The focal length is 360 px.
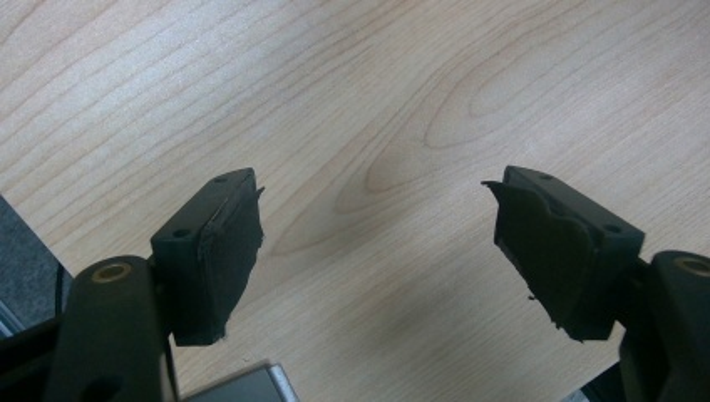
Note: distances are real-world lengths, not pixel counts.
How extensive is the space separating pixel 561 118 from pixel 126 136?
0.575 feet

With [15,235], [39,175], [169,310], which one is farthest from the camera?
[15,235]

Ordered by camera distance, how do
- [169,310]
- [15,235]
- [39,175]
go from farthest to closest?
[15,235], [39,175], [169,310]

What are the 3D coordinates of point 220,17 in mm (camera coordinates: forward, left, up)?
(137, 51, 70)

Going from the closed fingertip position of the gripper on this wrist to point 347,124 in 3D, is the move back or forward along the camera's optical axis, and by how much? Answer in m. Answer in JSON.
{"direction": "forward", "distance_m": 0.037}

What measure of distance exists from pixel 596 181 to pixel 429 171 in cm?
7.4

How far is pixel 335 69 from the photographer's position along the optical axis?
14.2 cm

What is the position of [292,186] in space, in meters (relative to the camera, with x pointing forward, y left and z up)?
(0.147, 0.025, 0.006)

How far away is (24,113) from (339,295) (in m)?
0.140

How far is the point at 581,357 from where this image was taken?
0.166 metres

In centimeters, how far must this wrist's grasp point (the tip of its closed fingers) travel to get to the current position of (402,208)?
4.6

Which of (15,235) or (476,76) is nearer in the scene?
(476,76)

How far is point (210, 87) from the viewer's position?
0.140 metres

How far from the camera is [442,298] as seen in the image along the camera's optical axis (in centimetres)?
15.7

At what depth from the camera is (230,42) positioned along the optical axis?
138mm

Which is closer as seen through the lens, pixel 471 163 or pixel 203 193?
pixel 203 193

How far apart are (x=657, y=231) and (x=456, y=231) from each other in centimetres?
9.2

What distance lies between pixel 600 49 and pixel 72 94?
0.687ft

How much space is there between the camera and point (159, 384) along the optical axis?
0.049m

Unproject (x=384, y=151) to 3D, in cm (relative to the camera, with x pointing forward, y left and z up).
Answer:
(14.7, -1.2, 2.0)

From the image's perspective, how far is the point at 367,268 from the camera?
0.153 meters

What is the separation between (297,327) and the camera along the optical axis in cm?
15.5

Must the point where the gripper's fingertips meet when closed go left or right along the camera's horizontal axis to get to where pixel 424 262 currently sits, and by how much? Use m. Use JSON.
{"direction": "right", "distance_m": 0.025}

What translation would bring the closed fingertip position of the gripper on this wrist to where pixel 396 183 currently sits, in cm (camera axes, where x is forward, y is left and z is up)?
(4.2, -1.2, 0.3)

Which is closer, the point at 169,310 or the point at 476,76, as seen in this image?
the point at 169,310

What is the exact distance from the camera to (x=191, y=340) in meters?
0.079
